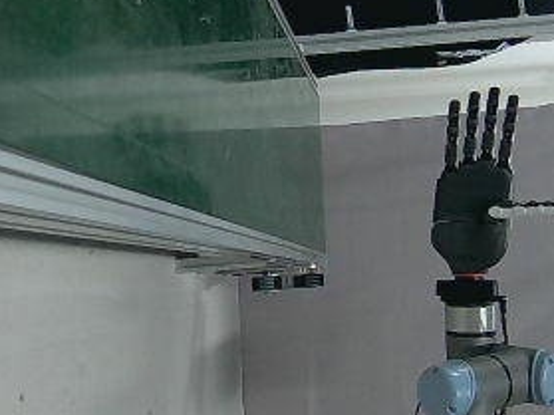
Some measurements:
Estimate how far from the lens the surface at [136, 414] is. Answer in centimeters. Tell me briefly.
From where the picture was taken, the surface at [136, 414] is about 109.3 centimeters away.
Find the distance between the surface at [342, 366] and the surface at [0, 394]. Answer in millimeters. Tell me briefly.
Between the surface at [342, 366] and the surface at [0, 394], the distance is 1060 millimeters.
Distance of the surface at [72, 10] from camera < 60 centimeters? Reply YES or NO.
YES
